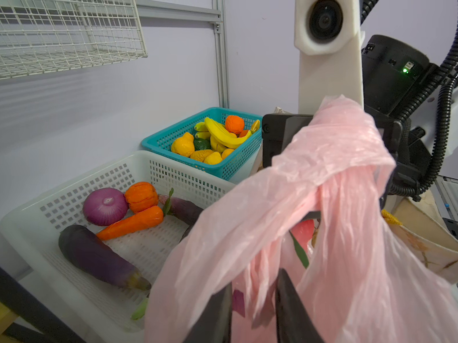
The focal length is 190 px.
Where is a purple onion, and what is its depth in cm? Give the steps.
Position in the image: (106, 206)
Opposite edges: (97, 189), (111, 224)
Size in pixels = sqrt((111 - 97)^2 + (224 - 189)^2) = 38 px
Real size ≈ 7.2 cm
Distance from the camera = focal length * real size / size in pixels = 190 * 7.2 / 38 = 36.0 cm
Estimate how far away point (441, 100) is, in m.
0.177
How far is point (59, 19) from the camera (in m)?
0.321
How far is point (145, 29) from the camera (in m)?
0.465
